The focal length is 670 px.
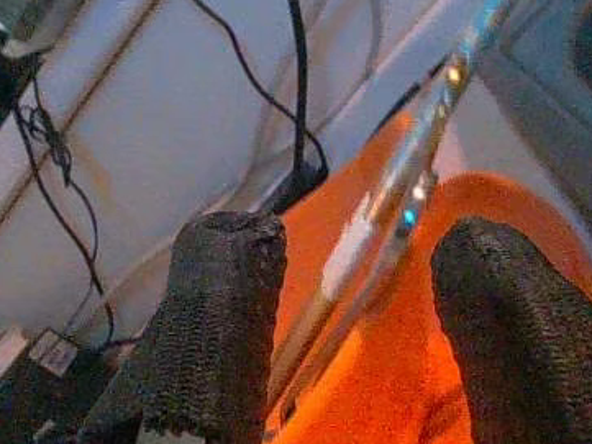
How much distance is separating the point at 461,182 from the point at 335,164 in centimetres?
34.7

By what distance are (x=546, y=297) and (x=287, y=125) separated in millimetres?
462

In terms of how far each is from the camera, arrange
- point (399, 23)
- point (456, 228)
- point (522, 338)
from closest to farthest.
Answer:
point (522, 338)
point (456, 228)
point (399, 23)

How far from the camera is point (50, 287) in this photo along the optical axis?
0.637 m

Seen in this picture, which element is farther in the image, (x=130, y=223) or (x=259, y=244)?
(x=130, y=223)

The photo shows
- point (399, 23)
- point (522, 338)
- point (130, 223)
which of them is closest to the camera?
point (522, 338)

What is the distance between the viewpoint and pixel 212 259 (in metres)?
0.083

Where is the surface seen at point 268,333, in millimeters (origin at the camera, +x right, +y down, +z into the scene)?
(-4, 14, 85)

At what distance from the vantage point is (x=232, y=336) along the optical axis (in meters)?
0.071

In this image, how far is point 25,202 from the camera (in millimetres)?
598

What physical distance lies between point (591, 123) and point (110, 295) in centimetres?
46.7

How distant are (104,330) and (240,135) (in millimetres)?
246

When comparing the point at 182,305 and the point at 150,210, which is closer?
the point at 182,305

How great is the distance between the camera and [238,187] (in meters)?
0.561

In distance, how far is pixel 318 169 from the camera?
0.525 metres

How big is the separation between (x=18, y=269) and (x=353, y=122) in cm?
35.0

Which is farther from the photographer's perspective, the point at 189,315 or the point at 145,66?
the point at 145,66

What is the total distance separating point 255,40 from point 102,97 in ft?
0.447

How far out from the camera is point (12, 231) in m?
0.616

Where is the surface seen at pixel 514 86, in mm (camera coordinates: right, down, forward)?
(123, -77, 374)

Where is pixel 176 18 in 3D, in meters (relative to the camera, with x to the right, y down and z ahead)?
(-0.090, -0.153, 0.501)

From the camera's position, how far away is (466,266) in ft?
0.305

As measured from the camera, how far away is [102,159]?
565 millimetres
